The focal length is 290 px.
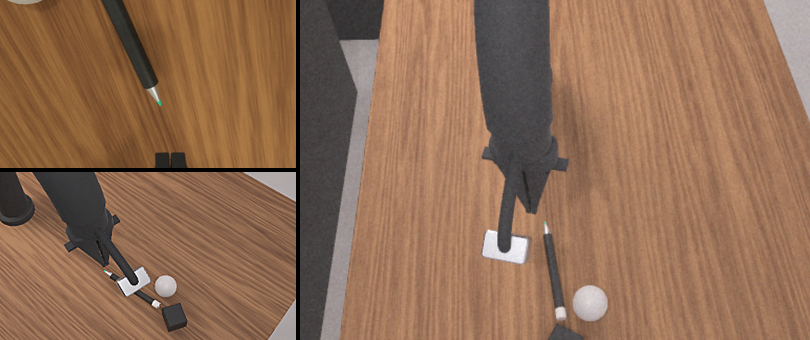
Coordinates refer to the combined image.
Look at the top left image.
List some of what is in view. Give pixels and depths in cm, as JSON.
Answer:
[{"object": "marker", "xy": [127, 34], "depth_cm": 20.5}]

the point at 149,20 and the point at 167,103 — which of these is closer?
the point at 149,20

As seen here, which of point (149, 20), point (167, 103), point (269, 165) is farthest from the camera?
point (269, 165)

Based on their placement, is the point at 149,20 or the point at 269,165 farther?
the point at 269,165

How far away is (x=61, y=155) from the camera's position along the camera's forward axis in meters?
0.297

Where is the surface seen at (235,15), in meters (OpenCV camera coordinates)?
(0.063, -0.049, 0.204)

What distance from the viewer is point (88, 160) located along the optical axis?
0.298 meters

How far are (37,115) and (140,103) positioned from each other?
0.101 metres

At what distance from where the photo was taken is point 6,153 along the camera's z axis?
30.3 centimetres

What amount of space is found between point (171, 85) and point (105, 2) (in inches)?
3.44

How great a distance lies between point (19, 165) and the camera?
0.311 m

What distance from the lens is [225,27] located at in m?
0.210

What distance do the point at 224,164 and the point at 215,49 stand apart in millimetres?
126

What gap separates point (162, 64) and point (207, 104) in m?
0.055

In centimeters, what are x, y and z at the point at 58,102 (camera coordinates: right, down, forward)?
(-8.1, 1.6, 26.0)

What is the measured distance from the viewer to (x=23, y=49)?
23.4 cm

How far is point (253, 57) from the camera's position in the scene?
0.723 feet

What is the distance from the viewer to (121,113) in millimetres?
260
